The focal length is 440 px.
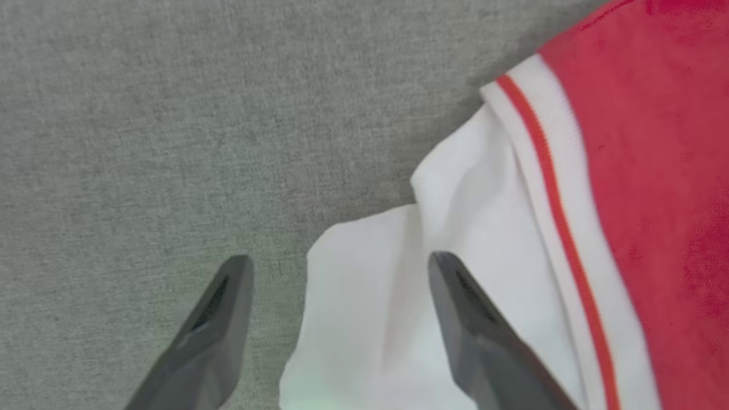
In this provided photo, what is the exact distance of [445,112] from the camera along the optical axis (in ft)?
0.462

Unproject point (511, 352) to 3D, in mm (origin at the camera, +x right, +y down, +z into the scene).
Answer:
(24, 24, 74)

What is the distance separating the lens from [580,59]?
12.6 centimetres

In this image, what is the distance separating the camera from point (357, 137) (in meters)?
0.141

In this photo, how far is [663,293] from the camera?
132 mm

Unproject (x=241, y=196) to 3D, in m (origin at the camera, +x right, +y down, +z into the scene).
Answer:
(-0.040, -0.003, 0.142)

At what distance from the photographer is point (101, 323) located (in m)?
0.147

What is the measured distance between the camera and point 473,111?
0.141 meters

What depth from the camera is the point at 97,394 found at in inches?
6.03

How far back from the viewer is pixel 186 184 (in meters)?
0.140

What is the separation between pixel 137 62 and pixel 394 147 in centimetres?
8.5

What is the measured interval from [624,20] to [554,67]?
0.085 feet

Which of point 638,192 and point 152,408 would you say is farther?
point 638,192

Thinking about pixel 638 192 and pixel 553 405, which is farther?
pixel 638 192

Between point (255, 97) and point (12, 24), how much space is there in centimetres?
8.0

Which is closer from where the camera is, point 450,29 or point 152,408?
point 152,408

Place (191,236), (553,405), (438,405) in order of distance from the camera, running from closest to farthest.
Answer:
(553,405), (438,405), (191,236)

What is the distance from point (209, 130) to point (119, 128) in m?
0.029

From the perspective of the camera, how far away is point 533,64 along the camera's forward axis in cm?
12.6

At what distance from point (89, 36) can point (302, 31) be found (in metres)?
0.066

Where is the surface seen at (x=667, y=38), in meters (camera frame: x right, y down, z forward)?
(0.088, -0.049, 0.129)

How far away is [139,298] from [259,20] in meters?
0.100

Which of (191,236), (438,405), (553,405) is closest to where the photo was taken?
(553,405)
